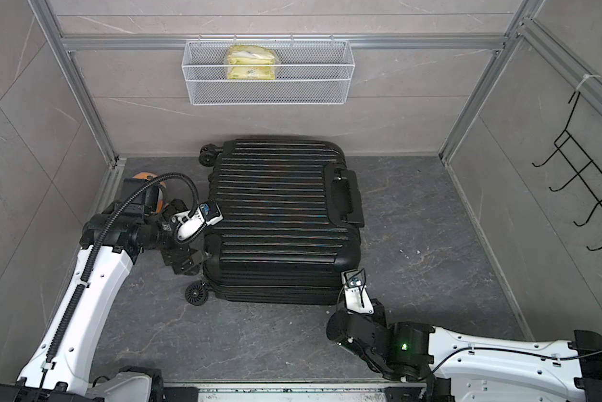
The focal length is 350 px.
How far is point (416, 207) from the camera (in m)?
1.09
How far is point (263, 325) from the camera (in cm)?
86.7
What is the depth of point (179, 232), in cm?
66.1
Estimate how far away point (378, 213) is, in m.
1.08
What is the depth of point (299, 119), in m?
1.16
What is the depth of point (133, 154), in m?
1.28
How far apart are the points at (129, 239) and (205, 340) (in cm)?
44.5
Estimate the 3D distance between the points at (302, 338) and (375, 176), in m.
0.59
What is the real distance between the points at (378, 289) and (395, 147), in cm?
54.7
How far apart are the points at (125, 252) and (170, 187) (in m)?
0.66
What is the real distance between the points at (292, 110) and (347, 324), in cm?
70.4
